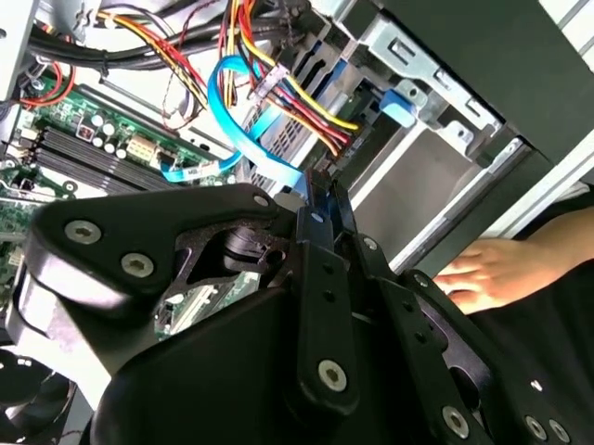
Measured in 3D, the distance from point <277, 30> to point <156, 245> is 7.4 inches.
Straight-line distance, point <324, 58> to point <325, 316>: 7.3 inches.
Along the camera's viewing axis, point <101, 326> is 2.7 inches out.
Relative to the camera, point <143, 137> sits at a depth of 11.7 inches.
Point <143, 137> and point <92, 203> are 9.6 inches apart.
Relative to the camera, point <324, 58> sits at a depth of 8.7 inches.
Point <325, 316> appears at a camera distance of 3.0 inches.
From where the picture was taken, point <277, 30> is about 8.7 inches away.
